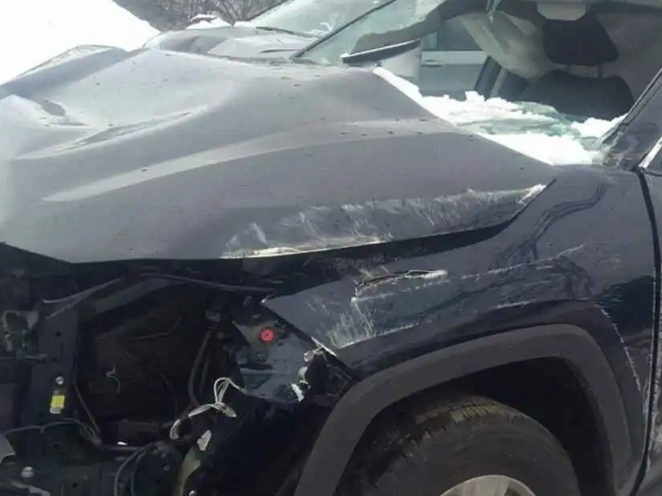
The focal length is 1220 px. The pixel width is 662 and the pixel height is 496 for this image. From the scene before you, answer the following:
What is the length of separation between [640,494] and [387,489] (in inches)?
35.8

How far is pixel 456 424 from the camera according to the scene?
2725 mm

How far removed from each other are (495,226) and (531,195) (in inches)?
6.1

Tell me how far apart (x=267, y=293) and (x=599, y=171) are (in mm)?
975

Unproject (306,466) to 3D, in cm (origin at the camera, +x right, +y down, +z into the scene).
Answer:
(-5, 46, 252)

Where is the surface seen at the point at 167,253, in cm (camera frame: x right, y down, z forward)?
(-34, 1, 258)

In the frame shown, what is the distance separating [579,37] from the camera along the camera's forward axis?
3.98 m

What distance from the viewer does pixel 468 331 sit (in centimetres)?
271

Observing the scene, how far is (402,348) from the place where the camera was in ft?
8.57

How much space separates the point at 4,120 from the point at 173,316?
3.27ft

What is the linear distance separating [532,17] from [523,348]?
1687 millimetres

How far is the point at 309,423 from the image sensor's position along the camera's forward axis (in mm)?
2555

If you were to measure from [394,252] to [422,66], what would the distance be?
166 centimetres

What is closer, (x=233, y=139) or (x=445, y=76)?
(x=233, y=139)

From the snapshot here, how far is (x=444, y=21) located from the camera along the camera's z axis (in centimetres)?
434

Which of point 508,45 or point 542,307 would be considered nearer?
point 542,307

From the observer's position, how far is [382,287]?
2.65 m

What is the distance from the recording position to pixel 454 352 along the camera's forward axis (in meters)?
2.67

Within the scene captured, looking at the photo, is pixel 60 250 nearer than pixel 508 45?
Yes

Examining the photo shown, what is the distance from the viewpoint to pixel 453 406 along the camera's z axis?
2782 mm

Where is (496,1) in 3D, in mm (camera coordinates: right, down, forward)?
(573, -850, 4223)
